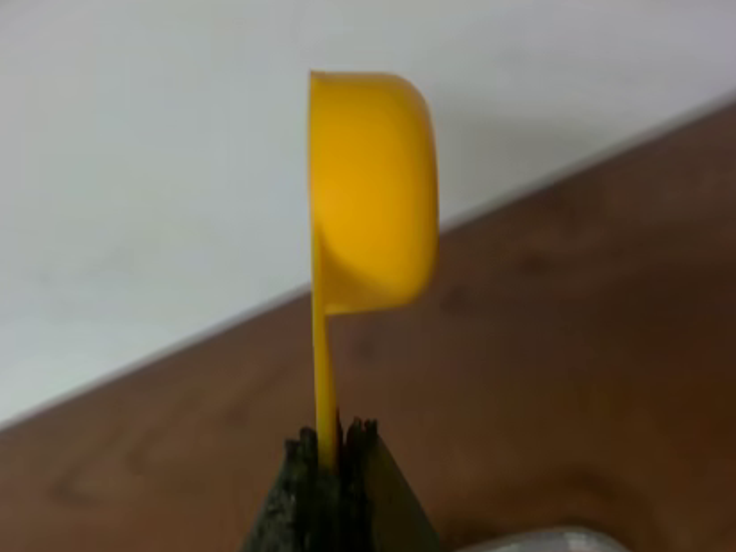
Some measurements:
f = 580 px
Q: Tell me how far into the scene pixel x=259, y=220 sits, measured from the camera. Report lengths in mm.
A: About 496 millimetres.
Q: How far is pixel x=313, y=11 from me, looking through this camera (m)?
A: About 0.377 metres from the camera.
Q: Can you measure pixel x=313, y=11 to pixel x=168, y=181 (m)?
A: About 0.167 metres apart.
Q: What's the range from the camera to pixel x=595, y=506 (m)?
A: Maybe 0.398 metres.
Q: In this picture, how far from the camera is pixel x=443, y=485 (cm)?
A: I'd estimate 43.6 centimetres.
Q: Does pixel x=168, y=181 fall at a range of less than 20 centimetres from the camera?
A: nope
